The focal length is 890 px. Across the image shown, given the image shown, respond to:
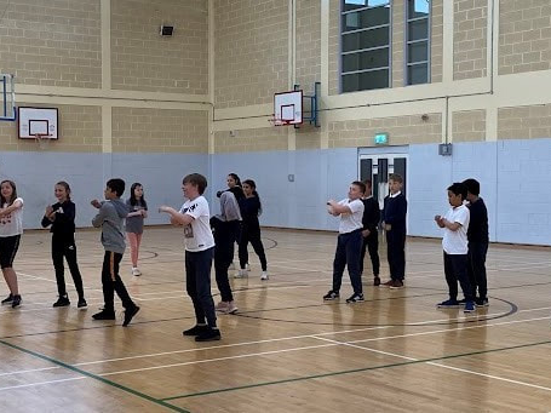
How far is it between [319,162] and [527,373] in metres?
20.2

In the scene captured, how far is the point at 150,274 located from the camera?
49.2ft

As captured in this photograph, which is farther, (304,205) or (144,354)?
(304,205)

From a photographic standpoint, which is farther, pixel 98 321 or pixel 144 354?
pixel 98 321

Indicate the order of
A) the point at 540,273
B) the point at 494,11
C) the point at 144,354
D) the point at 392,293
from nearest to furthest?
1. the point at 144,354
2. the point at 392,293
3. the point at 540,273
4. the point at 494,11

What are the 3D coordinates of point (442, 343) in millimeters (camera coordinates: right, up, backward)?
(1579, -1294, -8504)

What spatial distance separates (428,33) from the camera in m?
23.6

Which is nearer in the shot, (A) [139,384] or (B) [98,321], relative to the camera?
(A) [139,384]

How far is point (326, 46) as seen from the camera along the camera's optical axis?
26520mm

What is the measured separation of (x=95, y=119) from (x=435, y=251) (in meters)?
13.1

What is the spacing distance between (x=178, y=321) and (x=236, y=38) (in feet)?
69.3

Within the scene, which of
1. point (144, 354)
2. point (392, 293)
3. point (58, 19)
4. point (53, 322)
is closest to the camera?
point (144, 354)

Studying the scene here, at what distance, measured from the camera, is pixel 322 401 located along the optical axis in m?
6.21

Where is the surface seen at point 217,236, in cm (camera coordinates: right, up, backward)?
(-72, -38, -1108)

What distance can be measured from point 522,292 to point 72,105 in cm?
1875

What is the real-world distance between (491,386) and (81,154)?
911 inches

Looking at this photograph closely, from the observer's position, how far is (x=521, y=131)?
21.5m

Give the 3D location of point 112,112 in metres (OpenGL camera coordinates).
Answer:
(-5.30, 3.06, -28.77)

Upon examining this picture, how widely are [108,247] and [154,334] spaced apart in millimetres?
1251

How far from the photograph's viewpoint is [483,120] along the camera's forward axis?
22392 millimetres

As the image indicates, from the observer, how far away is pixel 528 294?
12.3 metres

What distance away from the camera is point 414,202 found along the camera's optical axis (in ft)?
80.2

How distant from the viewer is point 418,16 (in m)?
24.0
